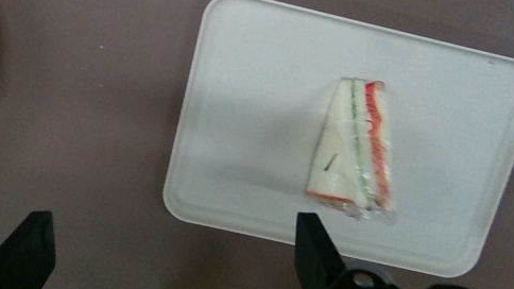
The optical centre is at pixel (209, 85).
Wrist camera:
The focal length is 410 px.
Q: position of the sandwich wrt camera, x forward, y left, z up, units mm?
A: (456, -161, -72)
